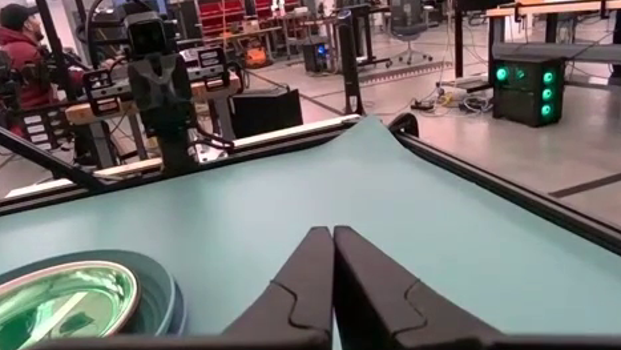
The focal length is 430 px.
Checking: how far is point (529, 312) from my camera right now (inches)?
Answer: 12.7 in or so.
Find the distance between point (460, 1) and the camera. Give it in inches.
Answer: 152.2 in or so.
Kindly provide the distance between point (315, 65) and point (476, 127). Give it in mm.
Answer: Close to 1976 mm.
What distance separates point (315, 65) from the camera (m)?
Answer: Depth: 4.841 m.
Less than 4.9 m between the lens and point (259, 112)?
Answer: Yes.
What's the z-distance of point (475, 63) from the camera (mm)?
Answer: I'd say 4708 mm.
